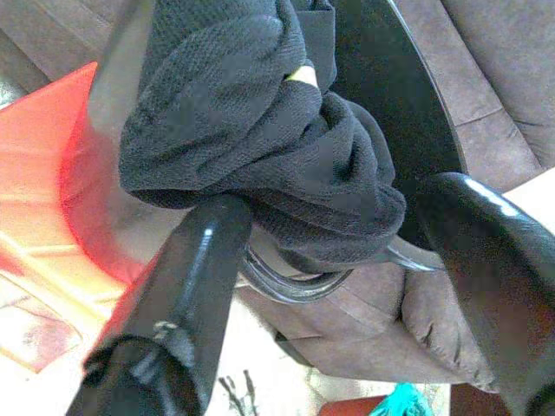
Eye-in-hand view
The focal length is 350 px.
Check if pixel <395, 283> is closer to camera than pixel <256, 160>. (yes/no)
no
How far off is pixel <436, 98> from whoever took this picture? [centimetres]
36.3 cm.
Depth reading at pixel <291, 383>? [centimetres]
About 101.3 cm from the camera.
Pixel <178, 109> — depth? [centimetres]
Roughly 8.4 cm.
